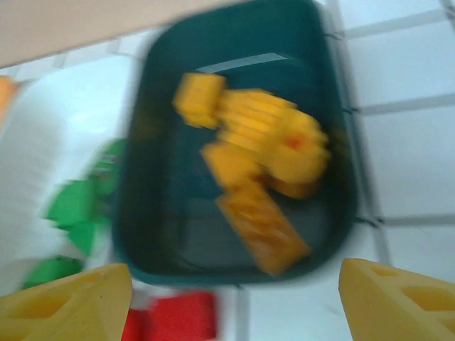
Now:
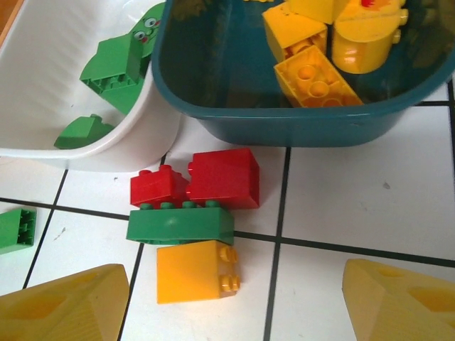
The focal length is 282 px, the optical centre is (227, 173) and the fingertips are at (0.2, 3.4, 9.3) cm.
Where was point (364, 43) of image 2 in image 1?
[298, 184]
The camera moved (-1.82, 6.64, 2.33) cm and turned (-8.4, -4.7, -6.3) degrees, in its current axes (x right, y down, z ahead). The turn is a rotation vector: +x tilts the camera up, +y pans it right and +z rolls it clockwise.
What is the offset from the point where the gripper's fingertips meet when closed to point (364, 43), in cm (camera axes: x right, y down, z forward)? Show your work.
Same point in image 1: (298, 184)
Lens distortion: small
Without the rotation = (298, 184) rotated by (8.4, 4.7, 6.3) degrees = (324, 152)
Parallax in y = 152 - 43 = 109 px
Pixels from centre = 152 - 173 = -21 px
Depth = (focal length * move down - pixels from centre * move ahead) / parallax = (282 * 6.64 - (-21) * 2.33) / 109 = (1872.48 - (-48.93)) / 109 = 1921.41 / 109 = 17.6 cm
Right of the camera ≈ 8.7 cm
Down from the camera ≈ -8.2 cm
Offset = (right, down, depth) - fingertips = (8.7, -8.2, 17.6) - (0.2, 3.4, 9.3) = (8.5, -11.6, 8.3) cm
Between the fingers? no
